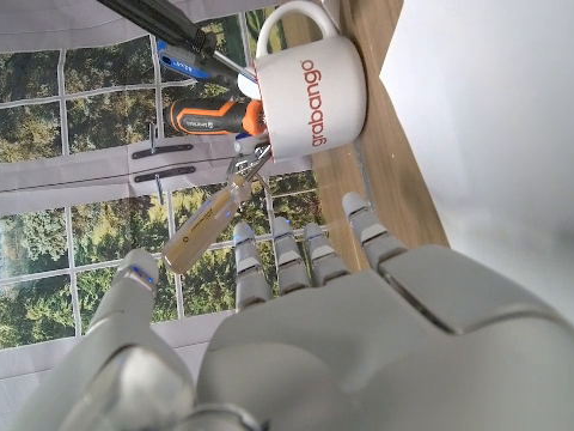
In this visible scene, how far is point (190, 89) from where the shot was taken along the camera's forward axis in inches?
21.89

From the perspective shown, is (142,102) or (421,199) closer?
(421,199)

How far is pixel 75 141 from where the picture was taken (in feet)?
1.654

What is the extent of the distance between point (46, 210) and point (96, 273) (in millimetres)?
154

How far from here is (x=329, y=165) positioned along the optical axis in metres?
0.425

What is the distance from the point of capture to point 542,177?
109mm

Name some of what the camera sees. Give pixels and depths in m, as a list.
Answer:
- paper [526,132]: 0.111 m
- mug [311,89]: 0.226 m

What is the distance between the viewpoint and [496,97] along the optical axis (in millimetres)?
120

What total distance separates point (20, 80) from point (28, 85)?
0.064ft

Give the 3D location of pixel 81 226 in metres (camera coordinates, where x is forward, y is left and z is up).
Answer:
(0.480, 0.403, -0.020)

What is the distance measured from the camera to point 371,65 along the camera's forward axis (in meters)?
0.223

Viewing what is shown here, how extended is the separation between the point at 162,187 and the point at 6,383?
43.9 centimetres

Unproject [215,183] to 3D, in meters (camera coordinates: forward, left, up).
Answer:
(0.522, 0.145, 0.058)

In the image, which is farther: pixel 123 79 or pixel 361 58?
pixel 123 79

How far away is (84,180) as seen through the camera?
19.47 inches

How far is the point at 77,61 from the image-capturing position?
0.536 metres

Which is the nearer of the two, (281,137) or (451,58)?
(451,58)

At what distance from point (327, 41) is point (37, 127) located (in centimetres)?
60.4
